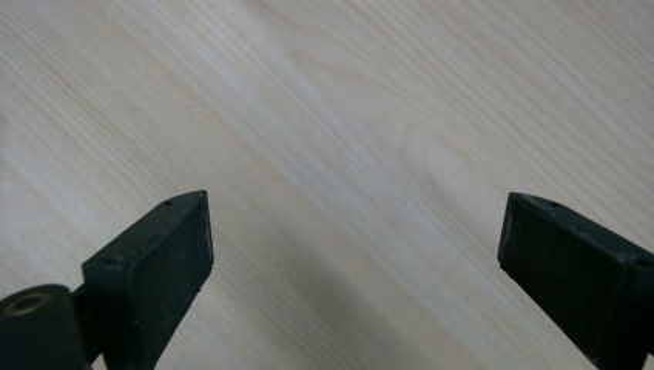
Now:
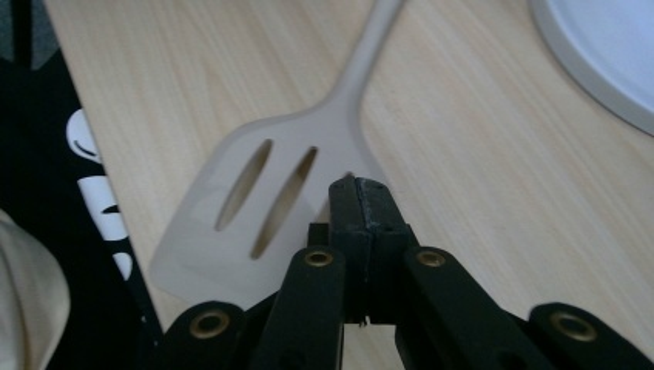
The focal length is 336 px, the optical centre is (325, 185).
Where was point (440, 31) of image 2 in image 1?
out of view
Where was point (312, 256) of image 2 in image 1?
on the gripper
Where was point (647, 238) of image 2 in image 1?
[260, 64]
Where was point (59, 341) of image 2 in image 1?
out of view
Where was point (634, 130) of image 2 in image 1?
out of view
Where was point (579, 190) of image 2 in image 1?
[193, 35]
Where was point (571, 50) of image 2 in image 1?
out of view
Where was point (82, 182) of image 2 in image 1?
out of view
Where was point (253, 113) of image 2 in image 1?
out of view
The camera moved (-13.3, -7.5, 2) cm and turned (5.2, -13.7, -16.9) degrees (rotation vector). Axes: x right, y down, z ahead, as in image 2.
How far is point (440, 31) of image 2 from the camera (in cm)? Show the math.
Match in image 1: out of view, so can't triangulate
Depth: about 19.6 cm
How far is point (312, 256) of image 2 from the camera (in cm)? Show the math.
Match in image 1: it moves with the camera, so can't triangulate
Depth: about 7.4 cm
